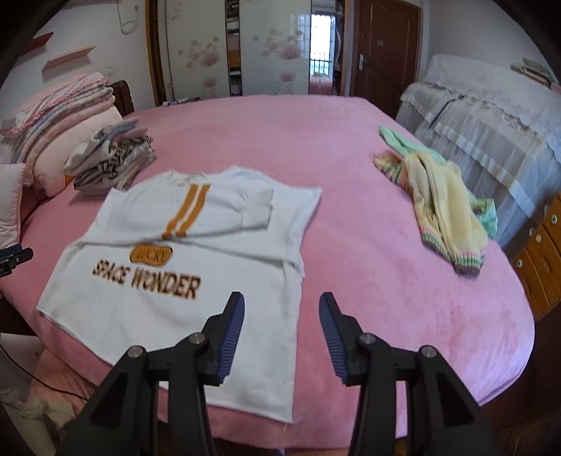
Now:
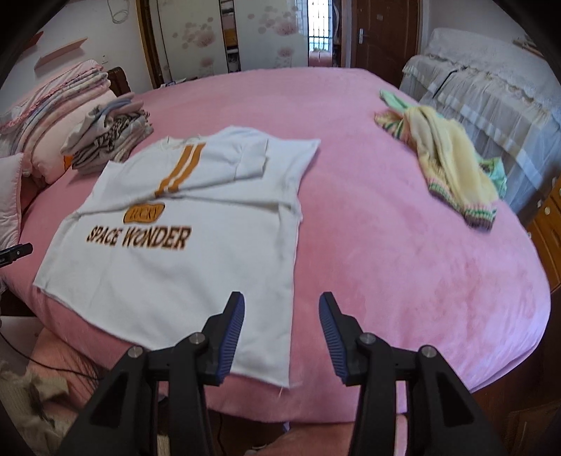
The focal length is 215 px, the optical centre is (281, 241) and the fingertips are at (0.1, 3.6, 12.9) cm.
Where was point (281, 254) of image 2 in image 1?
[286, 311]
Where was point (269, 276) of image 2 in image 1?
[275, 330]
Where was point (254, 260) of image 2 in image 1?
[261, 314]
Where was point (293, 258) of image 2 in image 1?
[297, 315]
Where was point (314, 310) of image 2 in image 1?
[314, 359]
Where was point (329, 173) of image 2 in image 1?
[330, 225]
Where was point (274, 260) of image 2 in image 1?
[279, 316]
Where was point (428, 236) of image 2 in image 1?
[418, 287]
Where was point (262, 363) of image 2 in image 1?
[269, 403]
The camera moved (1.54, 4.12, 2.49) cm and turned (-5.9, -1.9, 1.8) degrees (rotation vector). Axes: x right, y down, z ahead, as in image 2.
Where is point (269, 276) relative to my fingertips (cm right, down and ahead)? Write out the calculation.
In image 1: (275, 330)
Lens distortion: too large to triangulate
Depth: about 20.8 cm
Right of the camera = (x - centre x) * depth / focal length = (269 - 281) * 20.8 / 215 = -1.2 cm
Down from the camera = (y - centre y) * depth / focal length = (276 - 241) * 20.8 / 215 = 3.4 cm
Offset = (right, down, depth) - fingertips = (-1.2, 3.4, 20.8) - (0.1, 3.6, 12.9) = (-1.3, -0.2, 7.9) cm
Is that point where the fingertips would close? no
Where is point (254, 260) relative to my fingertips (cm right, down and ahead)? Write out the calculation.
In image 1: (261, 314)
Lens distortion: too large to triangulate
Depth: about 22.0 cm
Right of the camera = (x - centre x) * depth / focal length = (254 - 281) * 22.0 / 215 = -2.8 cm
Down from the camera = (y - centre y) * depth / focal length = (260 - 241) * 22.0 / 215 = 1.9 cm
Offset = (right, down, depth) - fingertips = (-2.8, 1.9, 22.0) - (0.1, 3.6, 12.9) = (-2.9, -1.7, 9.1) cm
Is that point where the fingertips would close? no
